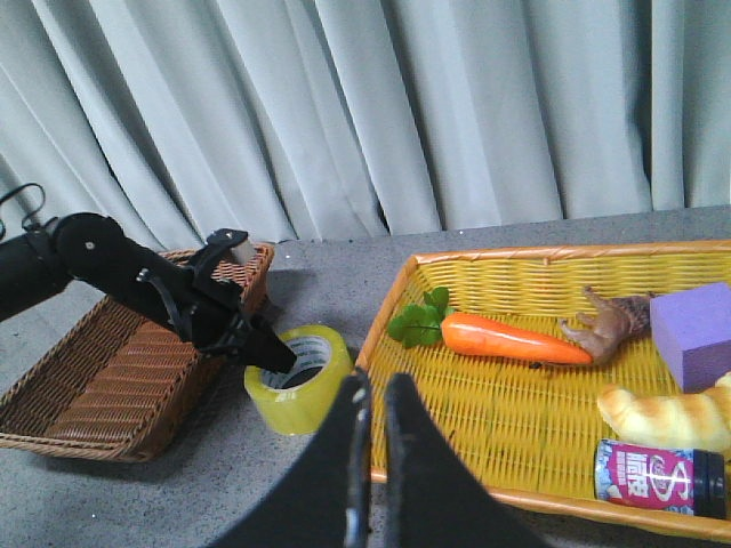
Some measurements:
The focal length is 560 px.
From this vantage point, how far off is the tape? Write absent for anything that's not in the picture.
24.4 inches.
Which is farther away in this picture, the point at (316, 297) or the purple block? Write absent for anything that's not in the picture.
The point at (316, 297).
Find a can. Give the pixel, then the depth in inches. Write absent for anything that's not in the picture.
(657, 473), 14.4 inches
